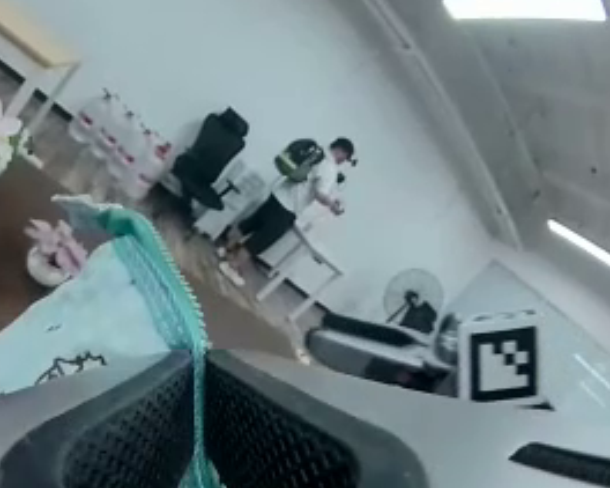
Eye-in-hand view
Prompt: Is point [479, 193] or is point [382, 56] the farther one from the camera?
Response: point [479, 193]

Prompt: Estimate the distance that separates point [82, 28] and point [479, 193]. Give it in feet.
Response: roughly 18.0ft

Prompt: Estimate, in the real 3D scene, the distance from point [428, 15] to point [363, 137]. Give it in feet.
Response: roughly 5.0ft

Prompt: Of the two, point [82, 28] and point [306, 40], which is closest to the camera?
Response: point [82, 28]

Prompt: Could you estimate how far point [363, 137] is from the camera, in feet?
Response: roughly 13.0ft

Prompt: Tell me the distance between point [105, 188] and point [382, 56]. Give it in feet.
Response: roughly 10.3ft

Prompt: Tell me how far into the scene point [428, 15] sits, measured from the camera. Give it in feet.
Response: roughly 11.0ft

